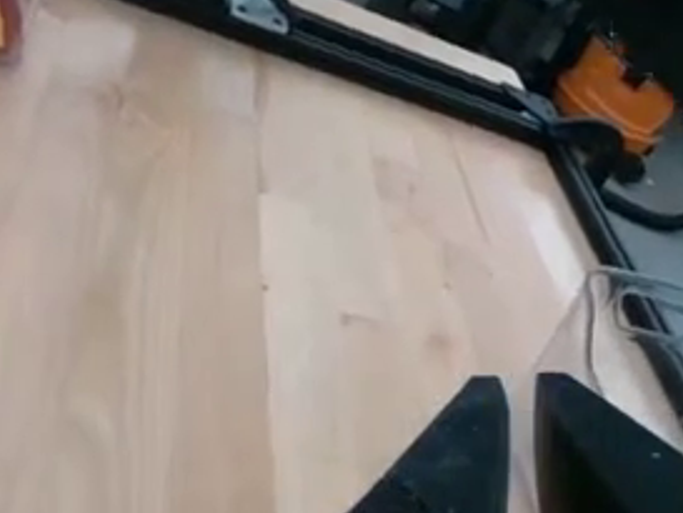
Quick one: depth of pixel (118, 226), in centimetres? 45.9
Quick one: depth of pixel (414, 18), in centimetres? 287.6
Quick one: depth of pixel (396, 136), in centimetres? 68.1
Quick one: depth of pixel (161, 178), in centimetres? 50.6
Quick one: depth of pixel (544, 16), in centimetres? 292.3
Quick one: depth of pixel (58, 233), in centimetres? 43.7
